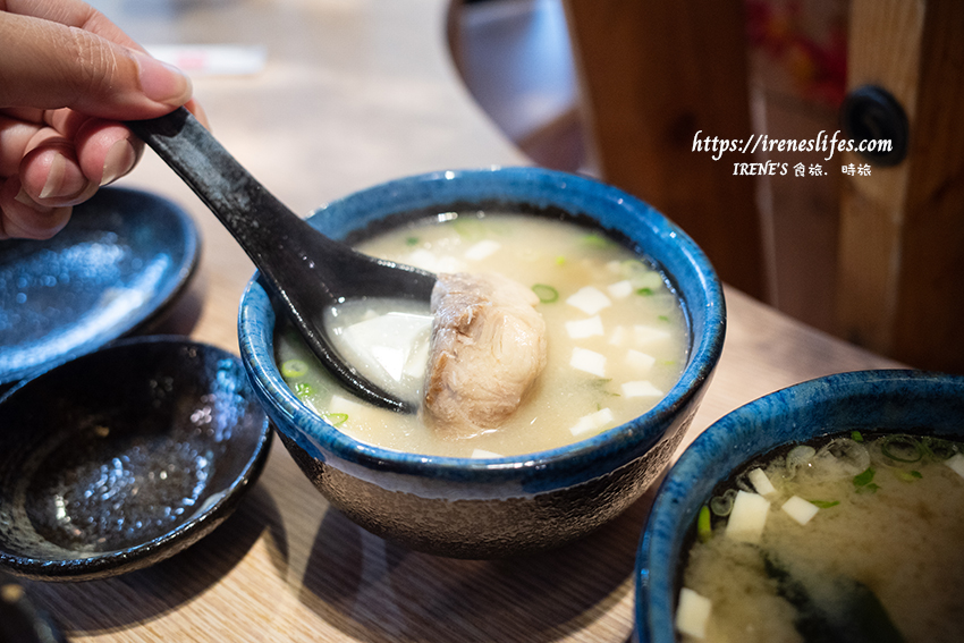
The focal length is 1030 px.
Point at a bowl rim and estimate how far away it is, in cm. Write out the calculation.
Pixel: (517, 463)
Opposite edges: (255, 385), (725, 313)
Size in pixels = √((725 - 255)² + (385 - 313)²) = 475 px
Physical size ≈ 10.2 cm
Depth = focal length · physical size / size in pixels = 1030 · 10.2 / 475 = 22.1 cm
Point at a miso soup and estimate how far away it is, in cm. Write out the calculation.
Pixel: (575, 307)
Opposite edges: (279, 362), (684, 318)
Size in pixels = √((684 - 279)² + (362 - 318)²) = 407 px
Physical size ≈ 11.1 cm
Depth = focal length · physical size / size in pixels = 1030 · 11.1 / 407 = 28.1 cm
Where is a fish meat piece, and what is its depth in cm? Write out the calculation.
Pixel: (481, 352)
Opposite edges: (464, 437), (497, 275)
Size in pixels = √((497 - 464)² + (437 - 275)²) = 165 px
Physical size ≈ 4.1 cm
Depth = focal length · physical size / size in pixels = 1030 · 4.1 / 165 = 25.6 cm
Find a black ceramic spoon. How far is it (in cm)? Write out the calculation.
Pixel: (284, 244)
Opposite edges: (150, 119), (417, 405)
Size in pixels = √((417 - 150)² + (405 - 119)²) = 391 px
Physical size ≈ 10.3 cm
Depth = focal length · physical size / size in pixels = 1030 · 10.3 / 391 = 27.1 cm
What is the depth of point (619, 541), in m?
0.258
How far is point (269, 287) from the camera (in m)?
0.266
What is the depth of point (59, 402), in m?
0.285
